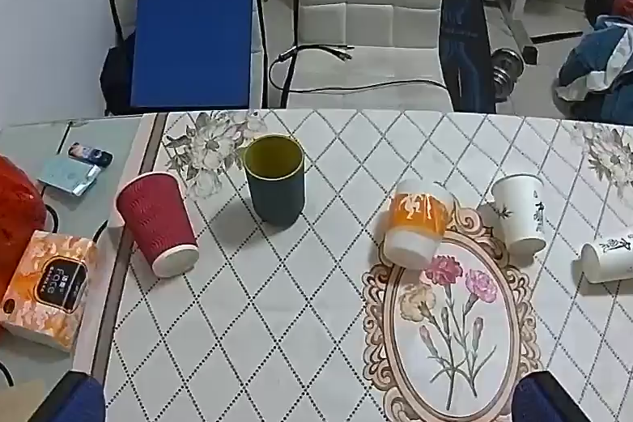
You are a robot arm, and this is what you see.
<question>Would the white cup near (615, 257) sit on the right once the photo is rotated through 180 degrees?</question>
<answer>no</answer>
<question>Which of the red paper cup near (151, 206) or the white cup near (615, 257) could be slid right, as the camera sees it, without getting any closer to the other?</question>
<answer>the white cup</answer>
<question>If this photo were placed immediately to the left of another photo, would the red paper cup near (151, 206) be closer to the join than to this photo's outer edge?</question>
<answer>no</answer>
